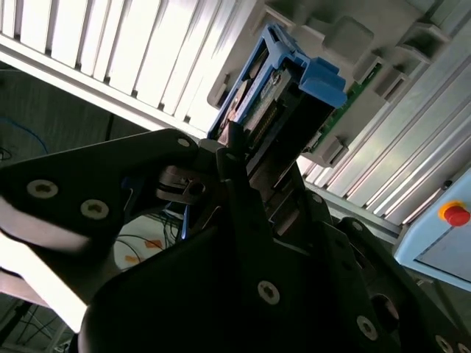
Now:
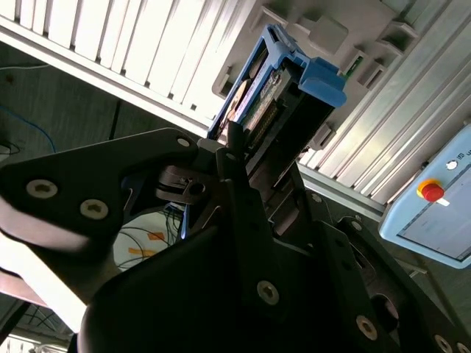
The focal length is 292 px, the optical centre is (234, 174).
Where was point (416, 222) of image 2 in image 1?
[435, 246]
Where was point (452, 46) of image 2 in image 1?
out of view
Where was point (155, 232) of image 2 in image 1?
[152, 239]
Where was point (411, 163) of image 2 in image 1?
[432, 181]
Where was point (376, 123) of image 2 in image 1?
[393, 137]
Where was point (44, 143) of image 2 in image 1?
[37, 149]
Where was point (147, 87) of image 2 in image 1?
[134, 97]
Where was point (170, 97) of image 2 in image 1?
[160, 108]
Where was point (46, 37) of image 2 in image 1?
[18, 40]
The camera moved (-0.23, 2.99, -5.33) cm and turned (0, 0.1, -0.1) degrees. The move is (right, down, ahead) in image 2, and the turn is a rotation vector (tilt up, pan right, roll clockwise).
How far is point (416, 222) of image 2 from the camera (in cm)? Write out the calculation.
Same point in image 1: (435, 246)
Lens distortion: small
Corrected for the turn = (435, 246) rotated by (0, -0.1, 0.1) degrees = (434, 246)
Disparity in y = 246 - 222 = 24 px
Pixels from centre = 246 - 174 = 72 px
Depth = (focal length * move down - pixels from centre * move ahead) / disparity = (292 * 2.99 - 72 * (-5.33)) / 24 = (873.08 - (-383.76)) / 24 = 1256.84 / 24 = 52.4 cm
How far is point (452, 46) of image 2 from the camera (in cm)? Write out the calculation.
Same point in image 1: out of view, so can't triangulate
Depth: about 39.8 cm
